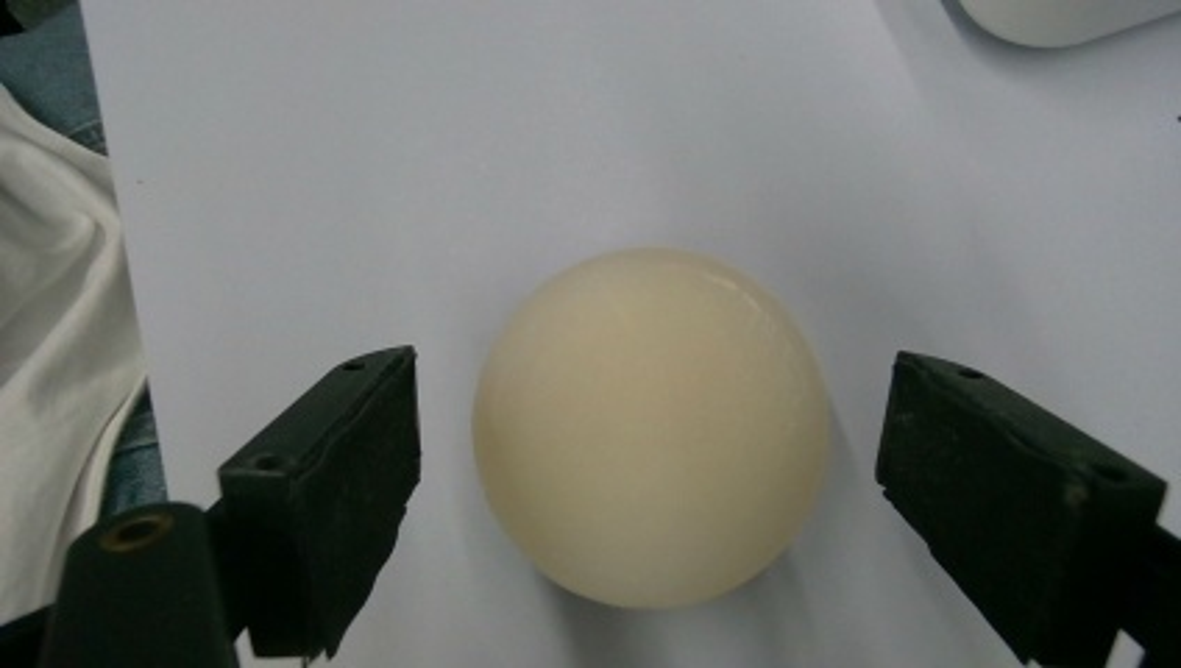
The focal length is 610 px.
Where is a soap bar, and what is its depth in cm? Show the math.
Pixel: (650, 424)
Endpoints: (651, 249), (651, 605)
Size in pixels = 605 - 249 = 356 px
Real size ~ 6.4 cm
Distance from the camera = focal length * real size / size in pixels = 610 * 6.4 / 356 = 11.0 cm
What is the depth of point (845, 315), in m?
0.143
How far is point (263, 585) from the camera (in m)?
0.065
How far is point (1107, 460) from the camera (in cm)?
6.4
